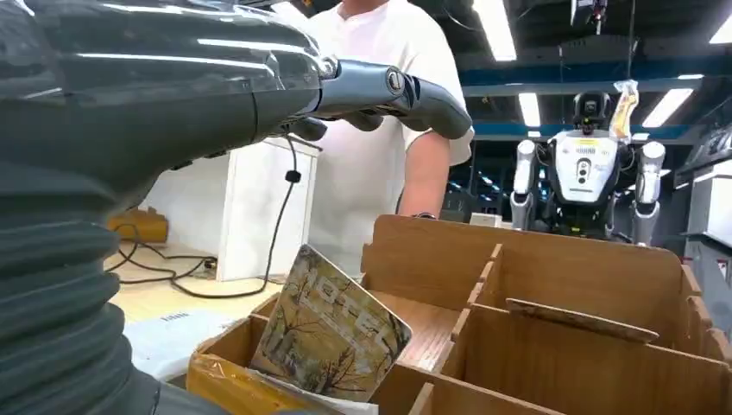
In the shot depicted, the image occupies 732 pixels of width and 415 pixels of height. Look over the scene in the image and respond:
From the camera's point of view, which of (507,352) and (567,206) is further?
(567,206)

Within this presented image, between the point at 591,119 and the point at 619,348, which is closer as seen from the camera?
the point at 619,348

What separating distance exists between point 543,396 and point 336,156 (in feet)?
2.33

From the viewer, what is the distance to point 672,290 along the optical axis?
0.678 feet

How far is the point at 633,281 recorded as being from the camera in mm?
216

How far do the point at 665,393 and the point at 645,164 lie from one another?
2011mm

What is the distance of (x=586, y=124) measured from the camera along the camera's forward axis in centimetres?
192.7

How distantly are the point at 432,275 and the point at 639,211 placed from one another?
192.7 cm

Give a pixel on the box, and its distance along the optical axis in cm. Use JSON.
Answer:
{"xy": [562, 295], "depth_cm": 23.3}

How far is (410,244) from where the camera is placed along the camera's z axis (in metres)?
0.28

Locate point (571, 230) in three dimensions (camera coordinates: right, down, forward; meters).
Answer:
(1.055, 0.106, 1.900)

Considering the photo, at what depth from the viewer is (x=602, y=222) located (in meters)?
1.87

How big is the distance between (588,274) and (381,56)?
674 millimetres

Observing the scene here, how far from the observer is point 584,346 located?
0.529ft

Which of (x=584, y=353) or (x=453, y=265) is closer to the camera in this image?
(x=584, y=353)

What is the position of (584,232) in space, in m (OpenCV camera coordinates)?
(1.115, 0.114, 1.881)

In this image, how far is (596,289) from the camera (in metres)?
0.22

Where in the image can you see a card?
(332, 324)

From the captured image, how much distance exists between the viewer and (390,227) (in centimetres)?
28.5
